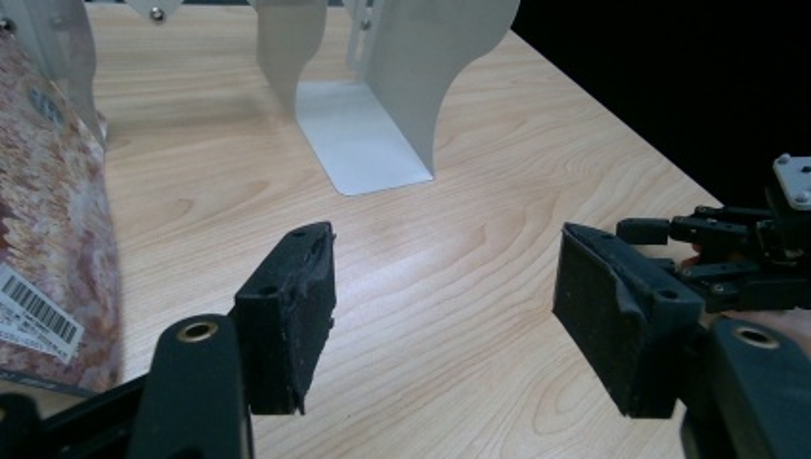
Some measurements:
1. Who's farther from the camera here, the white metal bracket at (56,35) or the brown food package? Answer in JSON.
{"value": "white metal bracket"}
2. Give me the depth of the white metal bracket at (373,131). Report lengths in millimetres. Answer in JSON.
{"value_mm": 357}
